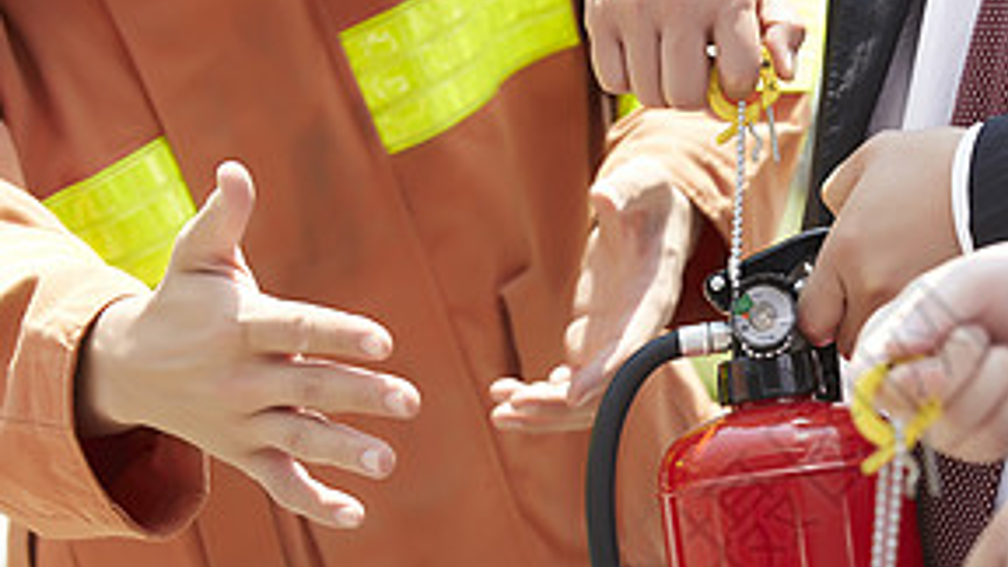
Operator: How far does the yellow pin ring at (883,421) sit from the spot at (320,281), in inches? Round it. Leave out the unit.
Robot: 37
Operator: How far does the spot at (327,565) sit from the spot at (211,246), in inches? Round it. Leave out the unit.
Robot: 19
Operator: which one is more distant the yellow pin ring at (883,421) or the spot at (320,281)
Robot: spot at (320,281)
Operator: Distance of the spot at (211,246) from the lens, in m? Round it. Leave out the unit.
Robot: 2.10
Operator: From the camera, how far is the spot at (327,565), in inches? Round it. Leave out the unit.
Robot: 100
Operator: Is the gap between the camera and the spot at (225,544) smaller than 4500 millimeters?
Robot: Yes.
